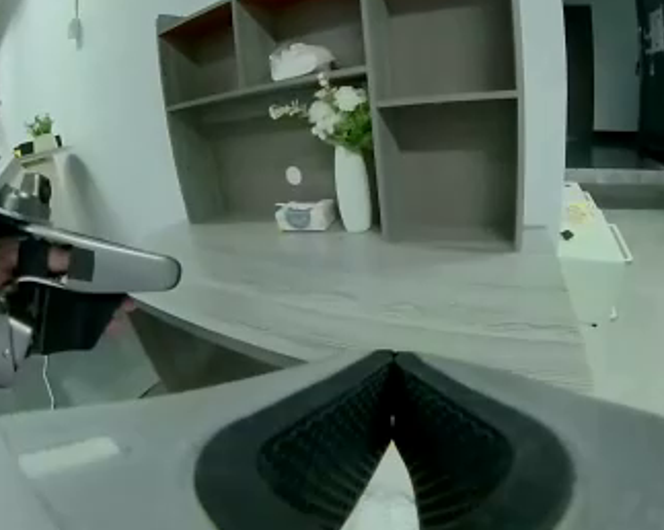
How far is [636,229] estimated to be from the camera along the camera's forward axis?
1650 millimetres

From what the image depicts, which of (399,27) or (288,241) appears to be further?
(288,241)

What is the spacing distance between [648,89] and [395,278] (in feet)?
13.033

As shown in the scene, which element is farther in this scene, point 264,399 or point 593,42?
point 593,42

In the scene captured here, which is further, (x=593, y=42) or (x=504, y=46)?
(x=593, y=42)

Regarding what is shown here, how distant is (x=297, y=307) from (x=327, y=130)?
34.0 cm

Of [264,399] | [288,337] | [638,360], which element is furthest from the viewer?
[638,360]

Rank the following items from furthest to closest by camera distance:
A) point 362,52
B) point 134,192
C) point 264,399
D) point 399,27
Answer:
point 134,192 > point 362,52 > point 399,27 > point 264,399

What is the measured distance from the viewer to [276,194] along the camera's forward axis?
861mm

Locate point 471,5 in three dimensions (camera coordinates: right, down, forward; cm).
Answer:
(24.2, -48.0, 41.1)

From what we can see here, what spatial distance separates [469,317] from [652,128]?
3.920 metres

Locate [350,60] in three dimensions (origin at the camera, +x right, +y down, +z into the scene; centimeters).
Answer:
(2.4, -43.1, 57.4)

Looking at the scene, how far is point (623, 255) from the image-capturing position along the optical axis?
70.6 cm

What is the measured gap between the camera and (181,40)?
2.383ft

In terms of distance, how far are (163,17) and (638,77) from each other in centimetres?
425.3

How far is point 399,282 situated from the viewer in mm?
475

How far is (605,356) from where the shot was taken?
902 mm

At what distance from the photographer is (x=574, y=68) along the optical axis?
2502mm

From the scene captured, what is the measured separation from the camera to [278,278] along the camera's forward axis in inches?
21.76

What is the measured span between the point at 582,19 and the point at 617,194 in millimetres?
2210

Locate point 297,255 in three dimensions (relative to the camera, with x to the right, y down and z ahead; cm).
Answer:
(-6.9, -1.8, 62.6)

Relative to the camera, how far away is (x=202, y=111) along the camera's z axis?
0.848 metres

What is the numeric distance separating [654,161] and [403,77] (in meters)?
3.705
